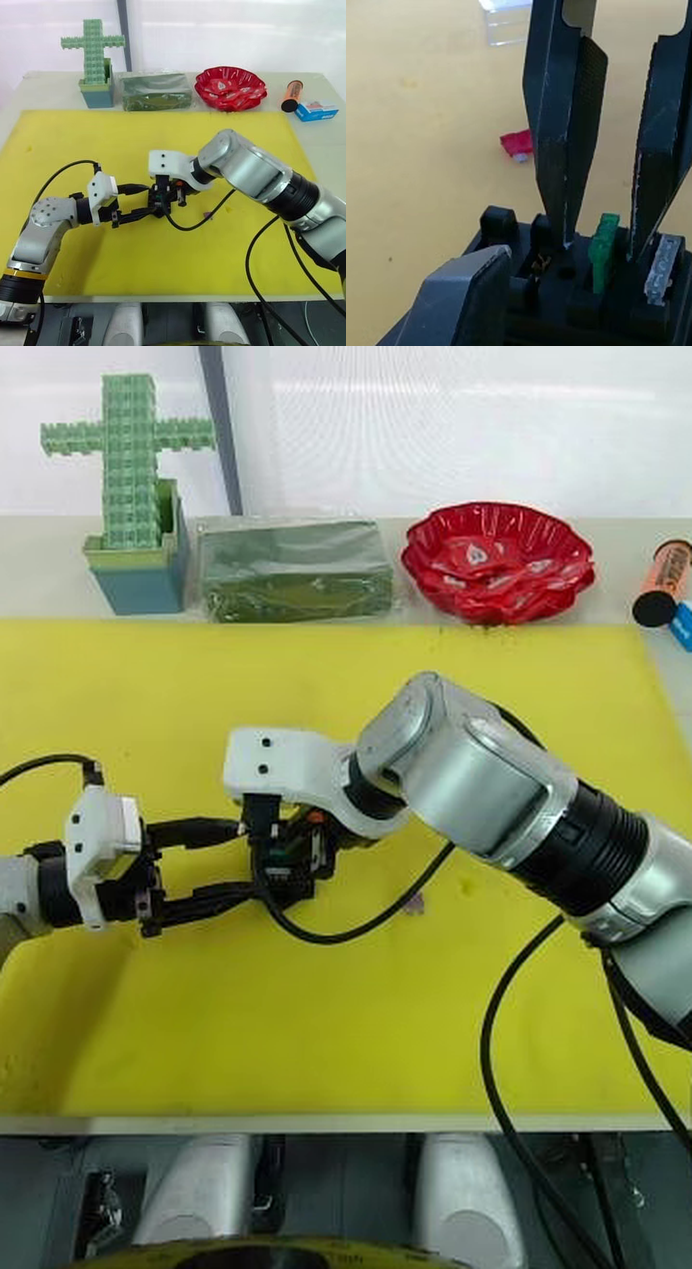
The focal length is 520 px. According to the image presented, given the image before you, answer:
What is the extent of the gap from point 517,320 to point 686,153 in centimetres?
5.6

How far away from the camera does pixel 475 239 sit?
0.142 meters

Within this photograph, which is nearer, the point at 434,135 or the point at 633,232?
the point at 633,232

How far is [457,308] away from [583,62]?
78 millimetres

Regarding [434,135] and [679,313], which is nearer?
[679,313]

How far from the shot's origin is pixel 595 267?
0.402 feet

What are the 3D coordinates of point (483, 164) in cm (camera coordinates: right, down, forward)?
(-1.5, -0.4, 23.2)

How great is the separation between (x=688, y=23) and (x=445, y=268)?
0.077 metres

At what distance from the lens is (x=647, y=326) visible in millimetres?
111

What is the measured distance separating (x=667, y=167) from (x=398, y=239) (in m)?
0.115

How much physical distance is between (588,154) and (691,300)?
0.047m

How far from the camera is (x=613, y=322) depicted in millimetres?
117

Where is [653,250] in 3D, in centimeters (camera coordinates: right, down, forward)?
(3.4, 2.0, 12.9)

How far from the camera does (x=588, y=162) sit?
0.136 metres

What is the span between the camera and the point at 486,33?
0.366 meters

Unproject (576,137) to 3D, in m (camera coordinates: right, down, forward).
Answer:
(0.014, -0.009, 0.130)

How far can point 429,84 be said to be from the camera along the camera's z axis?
12.08 inches

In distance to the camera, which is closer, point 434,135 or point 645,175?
point 645,175

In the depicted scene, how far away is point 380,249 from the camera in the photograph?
0.193m

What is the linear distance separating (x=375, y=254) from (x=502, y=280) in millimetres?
114

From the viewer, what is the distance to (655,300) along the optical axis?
114mm
